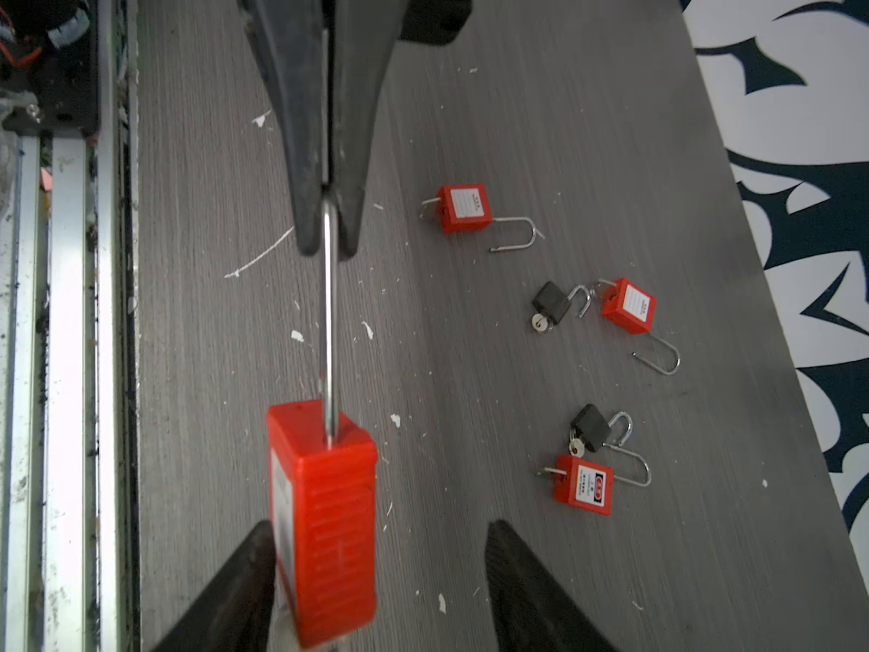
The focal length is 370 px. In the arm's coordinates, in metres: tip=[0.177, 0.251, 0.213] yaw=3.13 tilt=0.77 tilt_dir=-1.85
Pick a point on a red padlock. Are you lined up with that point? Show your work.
Red padlock: pixel (322, 481)
Going straight down, the gripper lands at: (379, 538)
Gap right in the image: about -0.016 m
Gap up in the image: about 0.015 m
Image right, in the arm's axes = (cos(yaw), sin(yaw)) = (cos(3.13), sin(3.13)) = (-1.000, 0.012)
Image up, in the arm's axes = (-sin(yaw), cos(yaw)) = (-0.012, -1.000)
Move = gap right * image right + gap up * image up = -0.016 * (-1.000, 0.012) + 0.015 * (-0.012, -1.000) = (0.016, -0.015) m
New position = tip + move = (0.177, 0.251) + (0.016, -0.015) = (0.193, 0.236) m
Length of the move = sqrt(0.016^2 + (-0.015)^2) = 0.022 m
Lined up (within 0.02 m)? 0.022 >= 0.02, so no
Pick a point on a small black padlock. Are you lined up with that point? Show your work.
Small black padlock: pixel (551, 302)
Going straight down, the gripper lands at: (379, 538)
Gap right in the image: about 0.221 m
Gap up in the image: about 0.142 m
Image right, in the arm's axes = (cos(yaw), sin(yaw)) = (cos(3.13), sin(3.13)) = (-1.000, 0.012)
Image up, in the arm's axes = (-sin(yaw), cos(yaw)) = (-0.012, -1.000)
Move = gap right * image right + gap up * image up = 0.221 * (-1.000, 0.012) + 0.142 * (-0.012, -1.000) = (-0.223, -0.139) m
New position = tip + move = (0.177, 0.251) + (-0.223, -0.139) = (-0.046, 0.112) m
Length of the move = sqrt((-0.223)^2 + (-0.139)^2) = 0.263 m
Lined up (within 0.02 m)? 0.263 >= 0.02, so no
